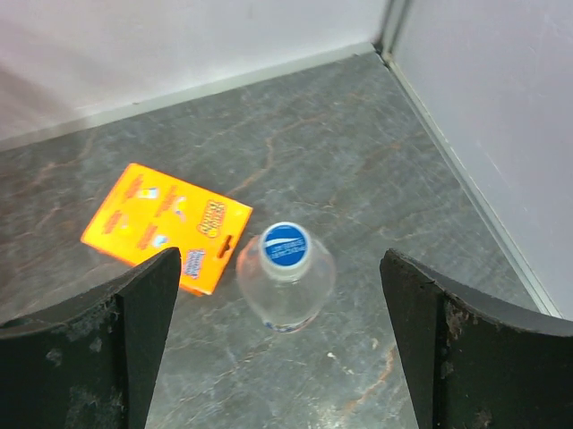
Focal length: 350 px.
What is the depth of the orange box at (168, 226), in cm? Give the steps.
Physical size ≈ 15.4 cm
Edge pixels: (106, 198), (232, 255)
Size in pixels = √((232 - 106)² + (255 - 198)²) = 138 px
Distance = focal length · physical size / size in pixels = 350 · 15.4 / 138 = 39.1 cm
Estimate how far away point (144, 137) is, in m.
0.468
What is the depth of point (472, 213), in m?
0.424
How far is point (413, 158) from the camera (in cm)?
45.6
